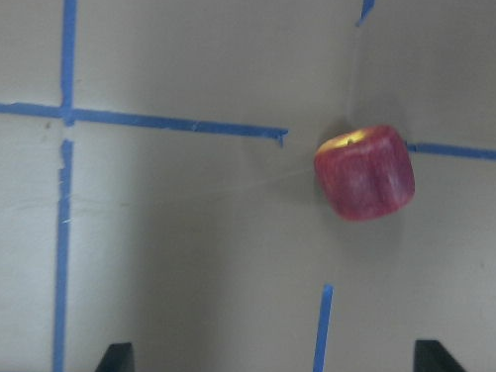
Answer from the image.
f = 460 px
So how far away from us is the dark maroon apple in this picture? Tell me briefly. 0.350 m from the camera.
How wide do my fingers need to spread to hold the dark maroon apple? Tell me briefly. Something like 0.070 m.
